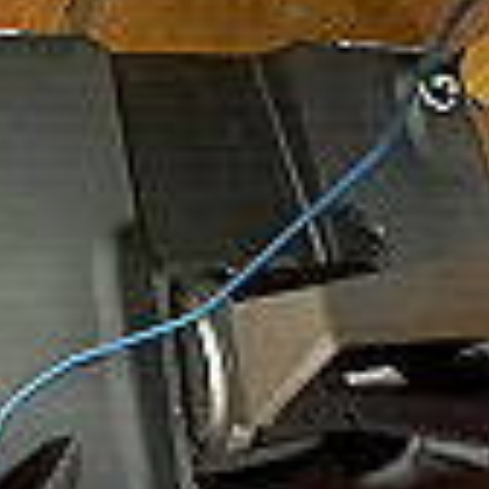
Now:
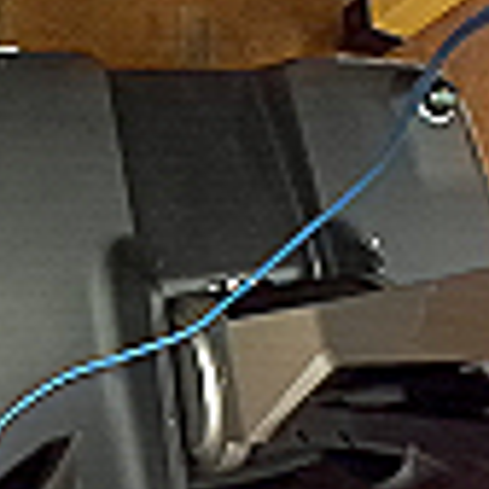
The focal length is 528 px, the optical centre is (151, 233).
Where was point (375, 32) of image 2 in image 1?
hidden
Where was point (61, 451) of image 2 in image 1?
on the gripper
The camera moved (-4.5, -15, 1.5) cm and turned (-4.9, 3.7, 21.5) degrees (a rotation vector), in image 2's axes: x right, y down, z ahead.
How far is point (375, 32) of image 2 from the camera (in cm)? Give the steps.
Same point in image 1: hidden, so can't triangulate
Estimated depth ≈ 88.2 cm
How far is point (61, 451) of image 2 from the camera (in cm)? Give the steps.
Same point in image 1: it moves with the camera, so can't triangulate
Estimated depth ≈ 11.6 cm
